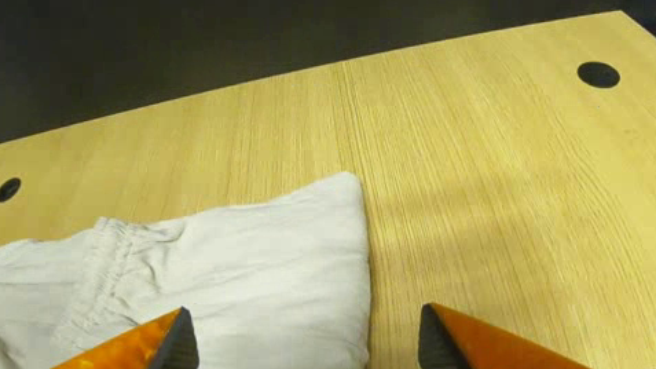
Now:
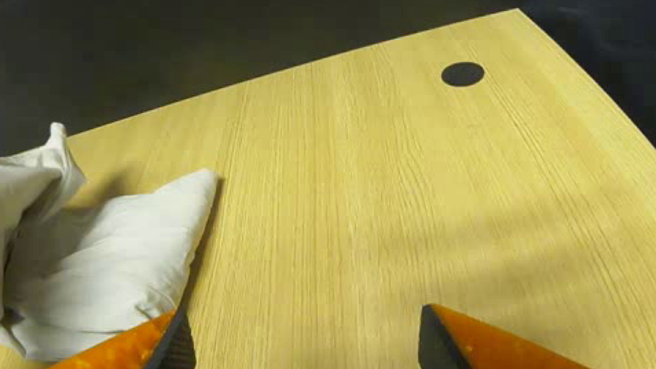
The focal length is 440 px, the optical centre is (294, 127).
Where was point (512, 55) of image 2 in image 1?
[637, 59]
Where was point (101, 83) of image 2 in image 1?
[154, 57]
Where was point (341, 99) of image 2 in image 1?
[476, 92]
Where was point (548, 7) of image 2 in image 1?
[647, 12]
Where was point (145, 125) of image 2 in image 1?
[213, 108]
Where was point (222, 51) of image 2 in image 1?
[325, 26]
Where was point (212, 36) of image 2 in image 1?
[320, 7]
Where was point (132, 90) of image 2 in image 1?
[198, 65]
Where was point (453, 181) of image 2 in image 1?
[630, 189]
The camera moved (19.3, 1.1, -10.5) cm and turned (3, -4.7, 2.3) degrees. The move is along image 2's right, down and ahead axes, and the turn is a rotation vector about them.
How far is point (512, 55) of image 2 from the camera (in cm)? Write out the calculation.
In image 1: (637, 59)
Lens distortion: too large to triangulate
Depth by eye ≈ 51.0 cm
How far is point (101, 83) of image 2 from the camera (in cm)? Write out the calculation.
In image 1: (154, 57)
Lens distortion: too large to triangulate
Depth by eye ≈ 71.2 cm
